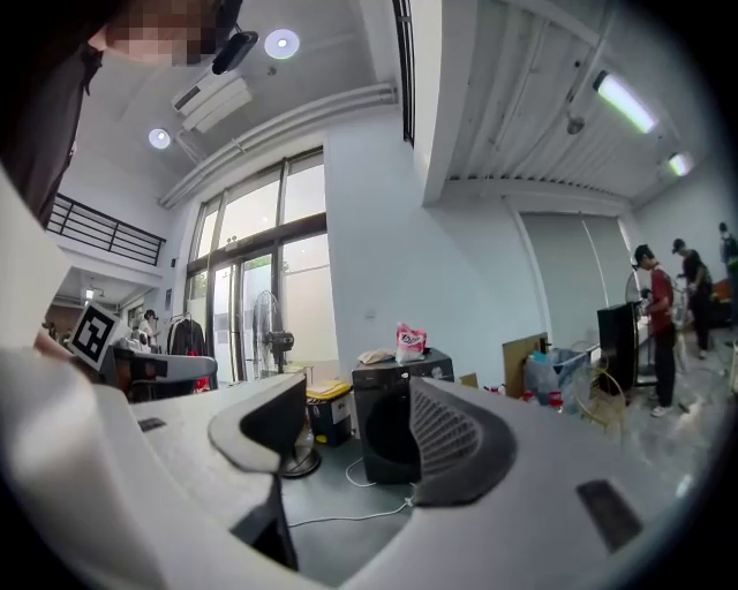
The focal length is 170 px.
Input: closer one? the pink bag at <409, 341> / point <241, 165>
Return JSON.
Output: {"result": "pink bag at <409, 341>"}
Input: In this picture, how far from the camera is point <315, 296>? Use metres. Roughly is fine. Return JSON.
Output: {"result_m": 2.28}
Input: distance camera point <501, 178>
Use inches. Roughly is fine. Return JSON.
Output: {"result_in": 64}
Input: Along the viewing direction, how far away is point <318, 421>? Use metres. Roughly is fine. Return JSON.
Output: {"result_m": 1.39}
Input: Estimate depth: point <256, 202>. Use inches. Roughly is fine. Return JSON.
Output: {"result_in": 111}
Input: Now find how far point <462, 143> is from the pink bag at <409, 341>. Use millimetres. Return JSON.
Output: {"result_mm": 1899}
